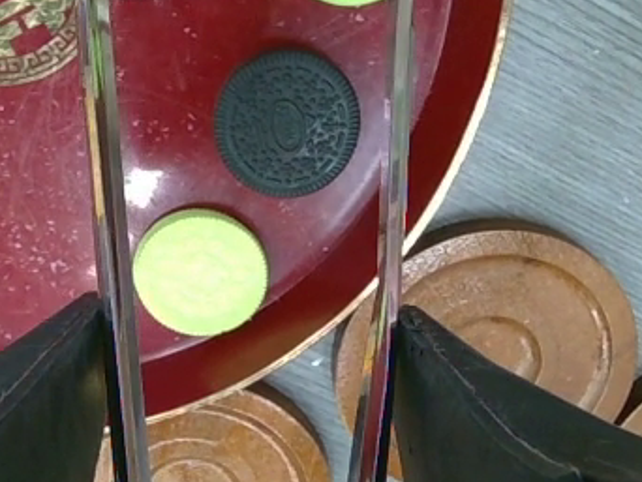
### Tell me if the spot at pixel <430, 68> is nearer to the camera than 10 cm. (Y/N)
N.

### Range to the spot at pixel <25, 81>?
22.1 cm.

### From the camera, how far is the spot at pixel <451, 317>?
26.2 cm.

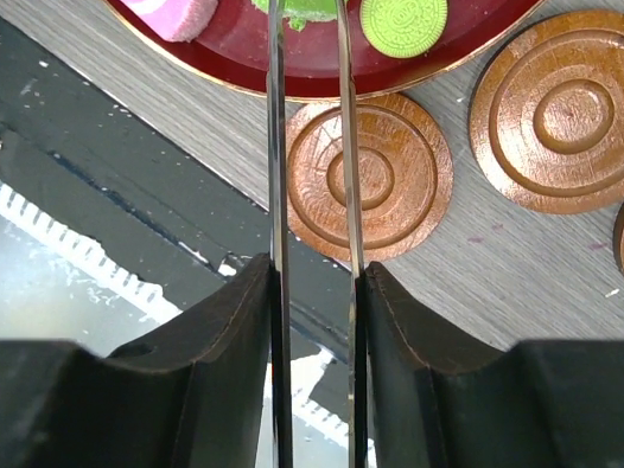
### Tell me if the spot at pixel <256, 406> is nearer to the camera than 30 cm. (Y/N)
Y.

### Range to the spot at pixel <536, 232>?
28.1 cm.

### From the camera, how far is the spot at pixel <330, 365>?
34.4 cm.

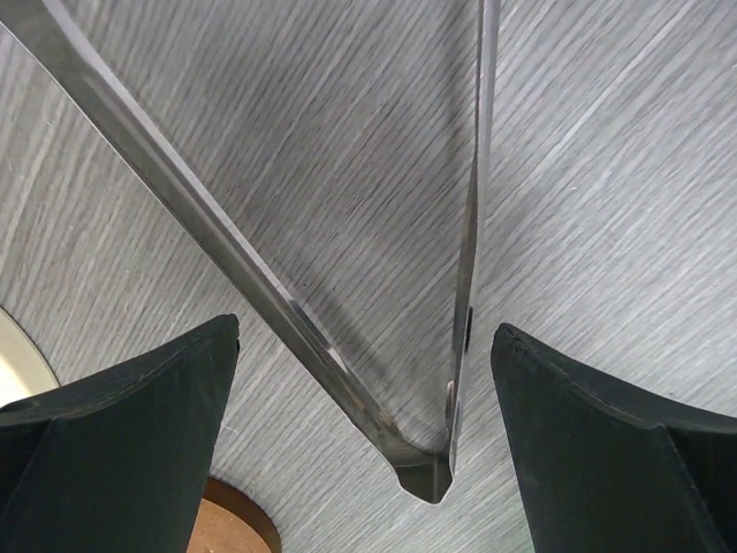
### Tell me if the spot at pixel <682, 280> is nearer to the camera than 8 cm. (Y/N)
N.

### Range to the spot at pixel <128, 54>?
13.3 cm.

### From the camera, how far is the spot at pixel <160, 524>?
9.7 cm.

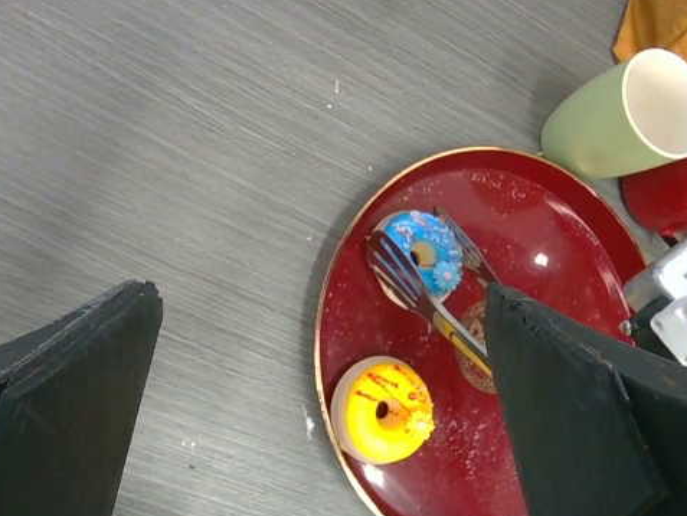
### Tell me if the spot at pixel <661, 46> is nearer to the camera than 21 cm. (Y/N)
N.

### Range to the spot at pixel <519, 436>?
12.8 cm.

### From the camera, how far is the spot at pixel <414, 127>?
43.9 cm.

